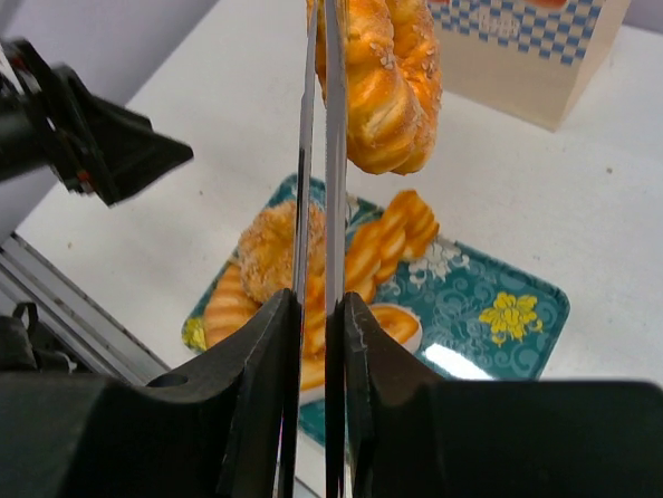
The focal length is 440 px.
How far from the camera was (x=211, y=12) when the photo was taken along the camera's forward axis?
797 mm

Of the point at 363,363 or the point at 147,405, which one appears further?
the point at 363,363

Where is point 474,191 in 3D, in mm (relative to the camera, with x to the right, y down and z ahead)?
(177, -70, 536)

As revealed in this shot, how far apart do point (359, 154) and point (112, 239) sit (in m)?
0.53

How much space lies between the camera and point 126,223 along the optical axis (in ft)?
2.13

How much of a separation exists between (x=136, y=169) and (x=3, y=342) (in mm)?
273

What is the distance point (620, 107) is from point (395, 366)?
0.60 metres

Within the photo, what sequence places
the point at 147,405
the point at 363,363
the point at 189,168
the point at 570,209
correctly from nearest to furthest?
1. the point at 147,405
2. the point at 363,363
3. the point at 570,209
4. the point at 189,168

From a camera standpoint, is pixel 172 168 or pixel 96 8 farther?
pixel 96 8

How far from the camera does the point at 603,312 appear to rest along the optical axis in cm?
44.8

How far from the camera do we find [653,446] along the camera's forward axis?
0.100ft

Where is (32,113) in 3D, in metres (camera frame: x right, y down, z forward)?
(-0.201, -0.091, 0.295)

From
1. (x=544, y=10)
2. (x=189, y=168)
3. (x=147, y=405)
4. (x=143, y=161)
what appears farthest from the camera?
(x=189, y=168)

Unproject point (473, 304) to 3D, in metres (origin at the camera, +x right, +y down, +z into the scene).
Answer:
(0.157, 0.061, 0.480)

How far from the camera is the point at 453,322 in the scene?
18.78 inches

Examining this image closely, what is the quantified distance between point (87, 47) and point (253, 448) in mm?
804

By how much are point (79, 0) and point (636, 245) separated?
829mm

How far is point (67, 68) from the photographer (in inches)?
11.30

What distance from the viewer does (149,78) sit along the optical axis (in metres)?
0.81

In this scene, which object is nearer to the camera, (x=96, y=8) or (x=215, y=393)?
(x=215, y=393)

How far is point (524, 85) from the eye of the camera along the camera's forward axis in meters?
0.52

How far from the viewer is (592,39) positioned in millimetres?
430

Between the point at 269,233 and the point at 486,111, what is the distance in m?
0.33
